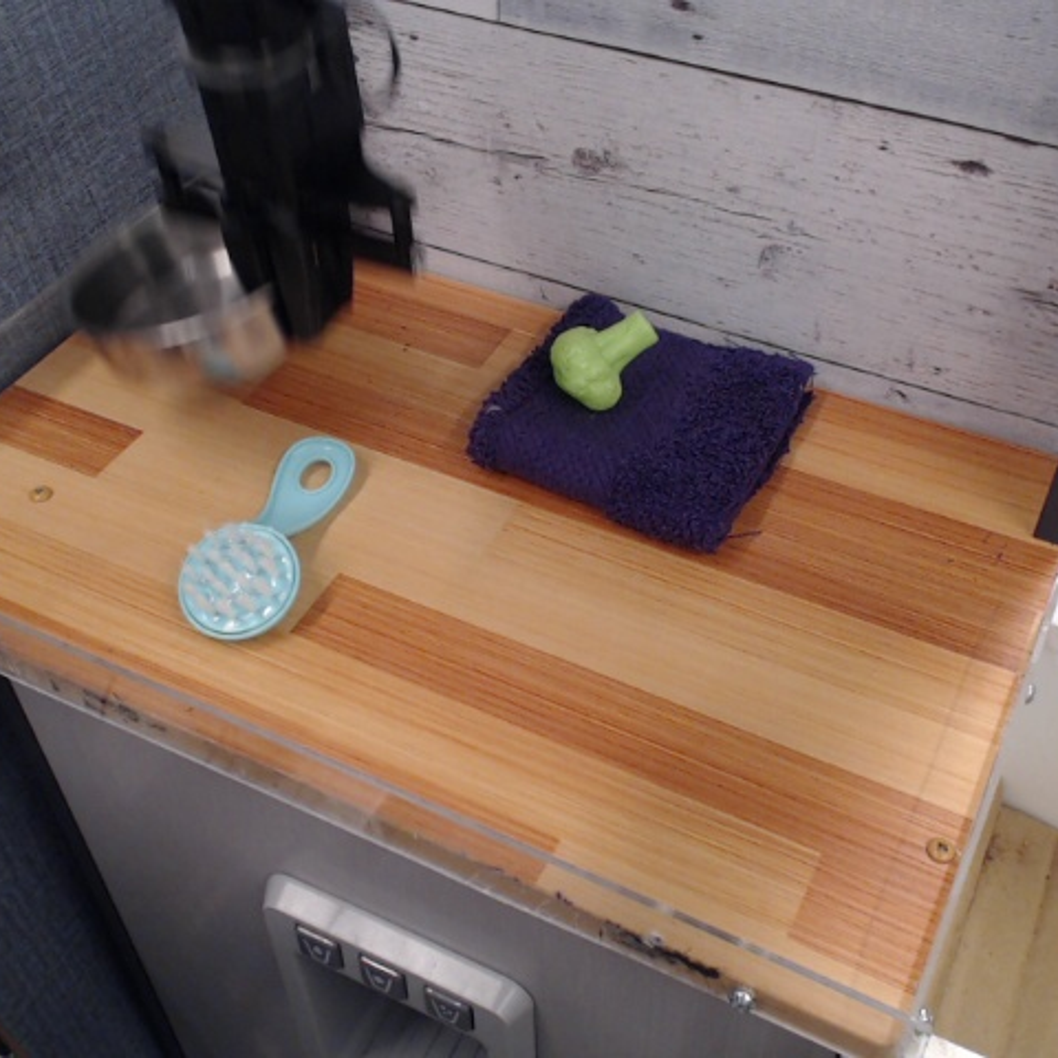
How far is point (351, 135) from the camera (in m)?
0.453
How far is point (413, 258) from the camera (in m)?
0.445
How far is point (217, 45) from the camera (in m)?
0.397
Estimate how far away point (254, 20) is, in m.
0.389
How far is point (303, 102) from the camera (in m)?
0.420
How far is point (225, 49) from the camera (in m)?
0.398
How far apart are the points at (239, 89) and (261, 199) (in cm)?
4.5
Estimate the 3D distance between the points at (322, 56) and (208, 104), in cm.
3.9
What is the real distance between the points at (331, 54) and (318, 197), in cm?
4.5
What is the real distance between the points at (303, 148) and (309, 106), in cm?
1.3
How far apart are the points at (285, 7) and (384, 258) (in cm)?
8.3
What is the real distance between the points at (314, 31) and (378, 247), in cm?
6.9
